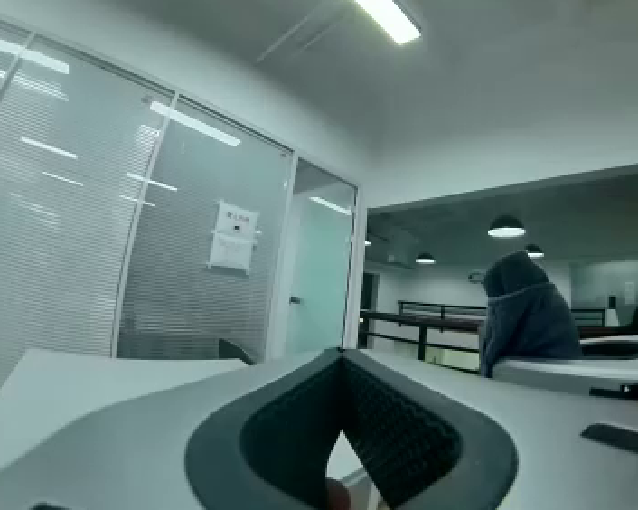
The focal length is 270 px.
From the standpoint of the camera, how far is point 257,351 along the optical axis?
2.226 meters

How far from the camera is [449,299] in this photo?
482.3 cm

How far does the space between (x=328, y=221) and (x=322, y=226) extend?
95 mm

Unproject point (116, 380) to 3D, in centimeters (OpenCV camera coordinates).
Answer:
(-72.5, 46.4, 83.9)

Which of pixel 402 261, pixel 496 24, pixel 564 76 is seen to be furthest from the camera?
pixel 402 261

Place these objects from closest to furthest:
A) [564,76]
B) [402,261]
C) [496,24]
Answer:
[564,76], [496,24], [402,261]

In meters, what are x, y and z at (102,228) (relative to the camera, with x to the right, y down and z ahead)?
(-1.340, -0.130, 1.456)

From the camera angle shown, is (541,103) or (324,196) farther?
(324,196)

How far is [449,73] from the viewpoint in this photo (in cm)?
249.2

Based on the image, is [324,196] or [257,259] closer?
[257,259]

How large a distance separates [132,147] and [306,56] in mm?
2127

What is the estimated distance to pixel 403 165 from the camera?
2.917 m

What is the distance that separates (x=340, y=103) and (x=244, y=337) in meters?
2.743

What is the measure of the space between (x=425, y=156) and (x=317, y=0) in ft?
6.433

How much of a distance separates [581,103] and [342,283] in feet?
9.587

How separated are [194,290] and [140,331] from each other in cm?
45.4

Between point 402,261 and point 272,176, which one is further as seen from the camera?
point 402,261

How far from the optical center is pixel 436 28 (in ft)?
6.908

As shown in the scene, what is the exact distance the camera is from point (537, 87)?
173.8 centimetres

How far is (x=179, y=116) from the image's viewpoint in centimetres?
175.9

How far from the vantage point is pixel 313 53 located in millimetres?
2562

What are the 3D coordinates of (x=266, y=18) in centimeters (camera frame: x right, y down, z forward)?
(-59.1, -242.1, 221.3)

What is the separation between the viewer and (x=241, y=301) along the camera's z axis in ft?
6.963
